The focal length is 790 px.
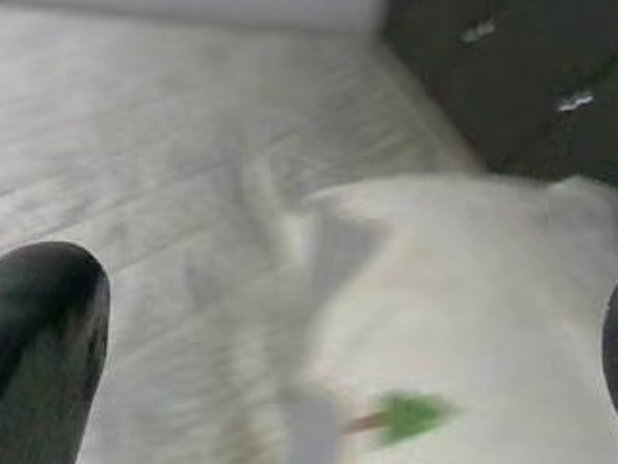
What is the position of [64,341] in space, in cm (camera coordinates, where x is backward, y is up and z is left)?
(-8.6, -1.2, 2.6)

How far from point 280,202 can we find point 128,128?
245mm

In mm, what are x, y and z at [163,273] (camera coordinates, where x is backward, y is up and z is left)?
(-778, -42, 142)

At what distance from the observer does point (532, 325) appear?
1.697ft

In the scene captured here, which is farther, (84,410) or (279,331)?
(279,331)

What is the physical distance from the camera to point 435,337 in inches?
19.62

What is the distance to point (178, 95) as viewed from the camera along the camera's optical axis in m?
1.144

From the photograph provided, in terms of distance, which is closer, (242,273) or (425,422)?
(425,422)

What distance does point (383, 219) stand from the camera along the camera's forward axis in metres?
0.627

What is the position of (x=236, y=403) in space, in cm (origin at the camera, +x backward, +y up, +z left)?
(-64.4, -14.1, 5.8)

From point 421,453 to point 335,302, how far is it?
0.170 metres

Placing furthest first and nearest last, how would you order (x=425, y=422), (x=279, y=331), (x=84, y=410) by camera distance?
(x=279, y=331)
(x=425, y=422)
(x=84, y=410)

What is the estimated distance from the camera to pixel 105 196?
0.880 meters

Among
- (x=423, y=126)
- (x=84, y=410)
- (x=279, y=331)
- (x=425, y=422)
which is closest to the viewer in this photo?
(x=84, y=410)

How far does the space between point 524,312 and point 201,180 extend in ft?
1.675

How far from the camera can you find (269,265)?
0.820 meters

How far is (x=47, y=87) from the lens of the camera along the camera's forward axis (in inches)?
43.16

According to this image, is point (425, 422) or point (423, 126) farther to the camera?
point (423, 126)

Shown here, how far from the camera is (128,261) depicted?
785mm

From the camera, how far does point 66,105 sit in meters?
1.059

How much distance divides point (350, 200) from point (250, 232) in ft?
0.707

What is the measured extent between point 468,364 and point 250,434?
0.216m

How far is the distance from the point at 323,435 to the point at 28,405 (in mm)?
428
